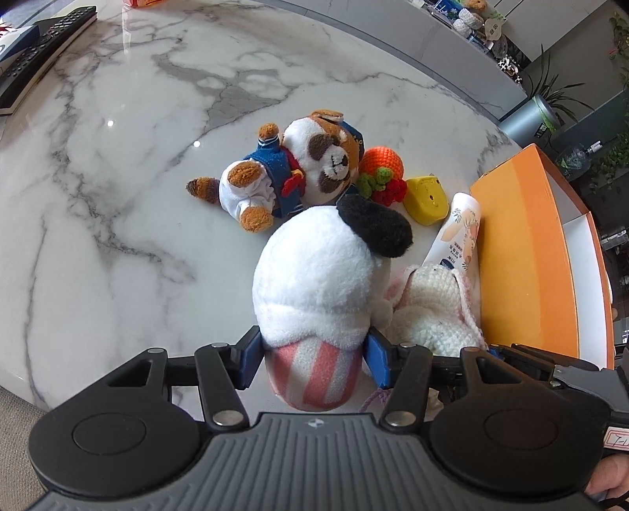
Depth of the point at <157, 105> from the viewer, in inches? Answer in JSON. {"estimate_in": 8.2}
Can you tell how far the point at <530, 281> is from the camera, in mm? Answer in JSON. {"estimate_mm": 224}
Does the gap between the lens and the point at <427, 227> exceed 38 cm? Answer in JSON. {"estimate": false}
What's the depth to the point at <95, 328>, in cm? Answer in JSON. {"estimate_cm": 14.7}
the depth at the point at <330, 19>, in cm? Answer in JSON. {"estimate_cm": 109.6}
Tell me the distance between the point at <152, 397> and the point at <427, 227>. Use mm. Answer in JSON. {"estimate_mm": 274}
